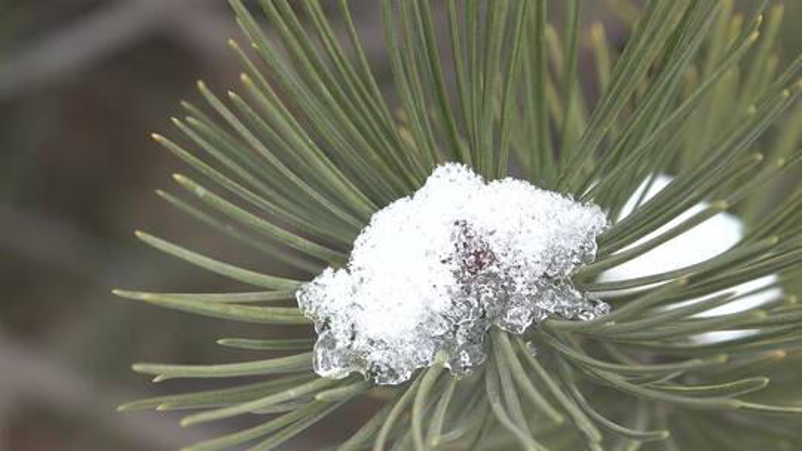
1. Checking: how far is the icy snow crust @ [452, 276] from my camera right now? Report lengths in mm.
195
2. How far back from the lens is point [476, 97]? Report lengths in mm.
194
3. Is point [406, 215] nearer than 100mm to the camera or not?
no
